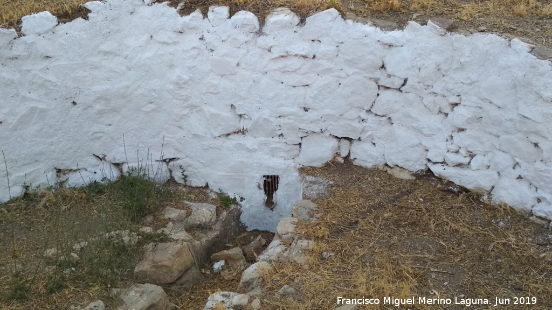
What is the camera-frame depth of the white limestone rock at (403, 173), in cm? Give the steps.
Edge pixels: (386, 169), (415, 178)
True size across the view ~ 26.0 cm
Size in pixels = sqrt((415 - 386)**2 + (178 - 169)**2) = 30 px
Focal length ~ 500 px
Depth = focal length * true size / size in pixels = 500 * 26.0 / 30 = 433.3 cm
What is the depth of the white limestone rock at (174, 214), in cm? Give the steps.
Edge pixels: (163, 212), (185, 216)
True size across the view ~ 19.8 cm
Size in pixels = sqrt((185 - 163)**2 + (216 - 212)**2) = 22 px
Depth = focal length * true size / size in pixels = 500 * 19.8 / 22 = 450.0 cm
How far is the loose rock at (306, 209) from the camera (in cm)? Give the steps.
Edge pixels: (291, 211), (318, 211)
True size across the view ~ 22.0 cm
Size in pixels = 318 - 291 = 27 px
Depth = focal length * true size / size in pixels = 500 * 22.0 / 27 = 407.4 cm
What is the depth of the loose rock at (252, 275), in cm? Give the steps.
Edge pixels: (263, 261), (242, 292)
True size across the view ~ 26.0 cm
Size in pixels = sqrt((263 - 242)**2 + (292 - 261)**2) = 37 px
Depth = focal length * true size / size in pixels = 500 * 26.0 / 37 = 351.4 cm
